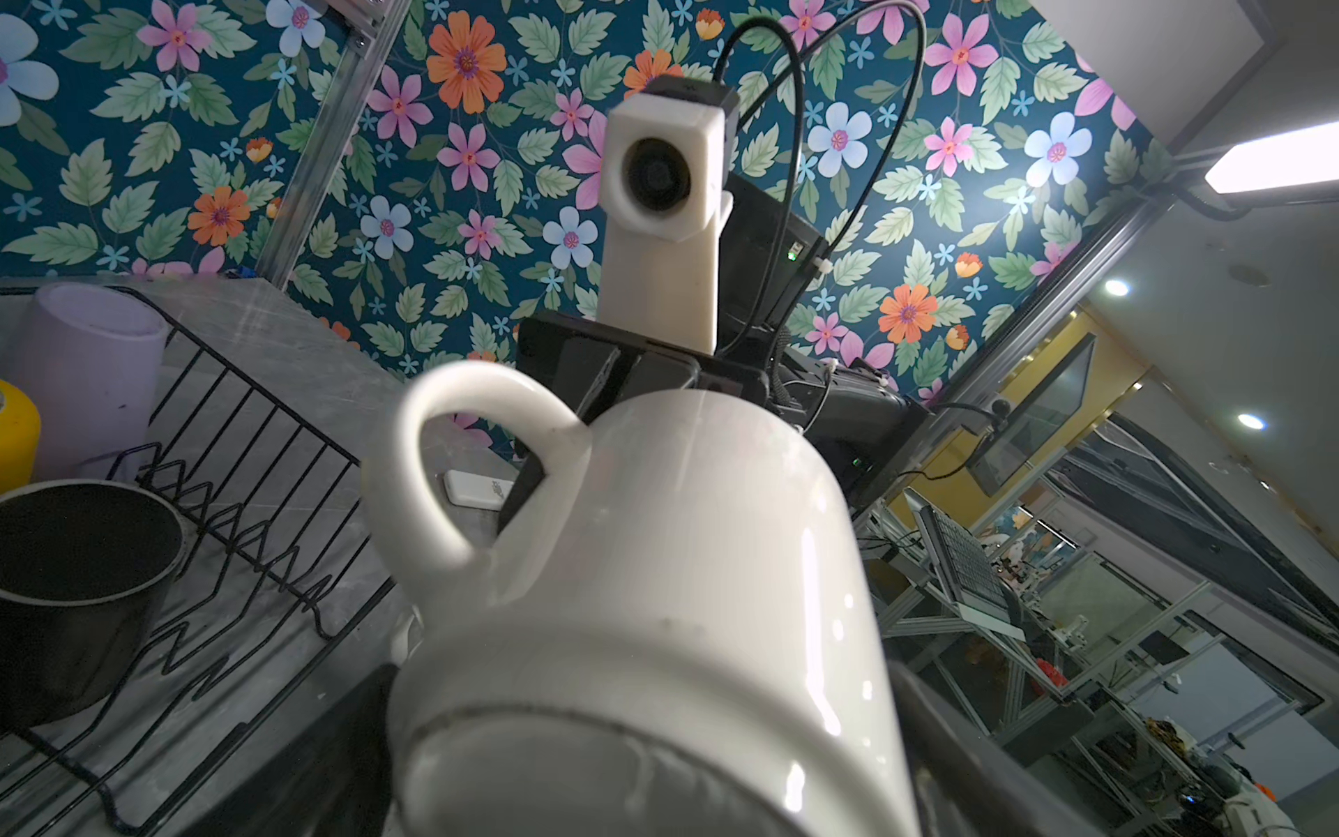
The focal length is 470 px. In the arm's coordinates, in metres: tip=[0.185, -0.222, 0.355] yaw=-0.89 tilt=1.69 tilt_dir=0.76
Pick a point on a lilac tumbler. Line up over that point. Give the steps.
Lilac tumbler: pixel (95, 423)
Going straight down, the gripper lands: below the picture
Offset right in the picture ≈ -0.294 m
Offset up in the picture ≈ 0.237 m
Picture right, in the arm's axes = (cos(yaw), sin(yaw)) = (cos(-0.89), sin(-0.89)) = (0.629, -0.777)
Picture up, in the arm's axes = (-sin(yaw), cos(yaw)) = (0.777, 0.629)
Move = offset right × picture right + offset up × picture up = -0.294 × (0.629, -0.777) + 0.237 × (0.777, 0.629) = (-0.001, 0.378) m
Goal = tip + move = (0.185, -0.222) + (-0.001, 0.378) = (0.184, 0.156) m
Distance to move = √((-0.001)² + 0.378²) = 0.378 m
Lined up before the move (within 0.02 m)? 0.378 ≥ 0.02, so no
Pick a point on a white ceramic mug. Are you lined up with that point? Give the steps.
White ceramic mug: pixel (657, 620)
Going straight down, the gripper lands: below the picture
Offset right in the picture ≈ -0.019 m
Offset up in the picture ≈ -0.023 m, after correcting for the viewing angle (in raw pixels, the point is above the landing spot)
Picture right, in the arm's axes = (cos(yaw), sin(yaw)) = (cos(-0.89), sin(-0.89)) = (0.629, -0.777)
Picture up, in the arm's axes = (-sin(yaw), cos(yaw)) = (0.777, 0.629)
Move = offset right × picture right + offset up × picture up = -0.019 × (0.629, -0.777) + (-0.023) × (0.777, 0.629) = (-0.030, 0.000) m
Goal = tip + move = (0.185, -0.222) + (-0.030, 0.000) = (0.155, -0.222) m
Distance to move = √((-0.030)² + 0.000²) = 0.030 m
Lined up (within 0.02 m)? 0.030 ≥ 0.02, so no
